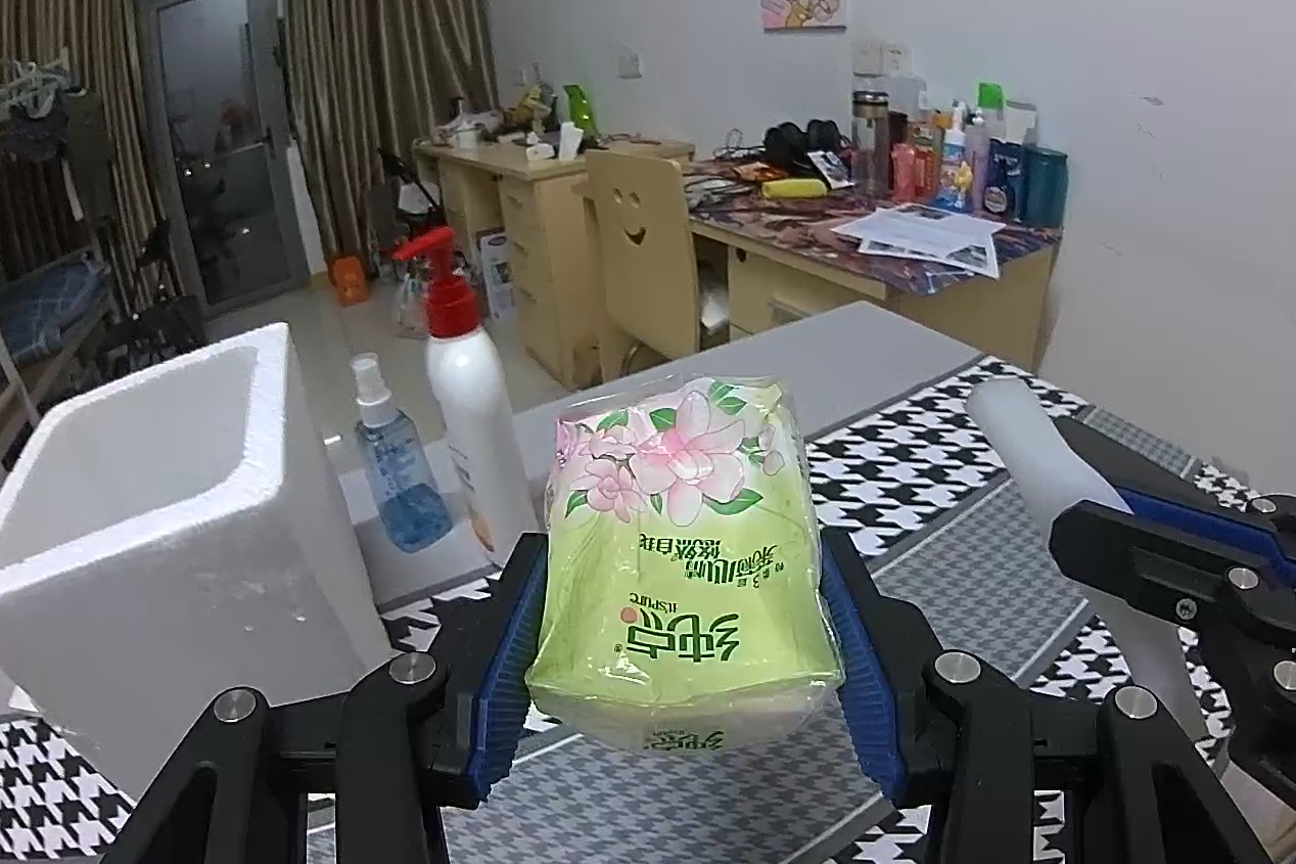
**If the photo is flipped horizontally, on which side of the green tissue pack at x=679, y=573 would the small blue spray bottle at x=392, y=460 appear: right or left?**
right

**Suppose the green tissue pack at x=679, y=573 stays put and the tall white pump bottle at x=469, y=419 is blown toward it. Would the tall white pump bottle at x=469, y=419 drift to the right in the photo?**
yes

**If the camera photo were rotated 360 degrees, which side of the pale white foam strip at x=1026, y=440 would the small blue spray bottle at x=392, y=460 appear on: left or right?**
left

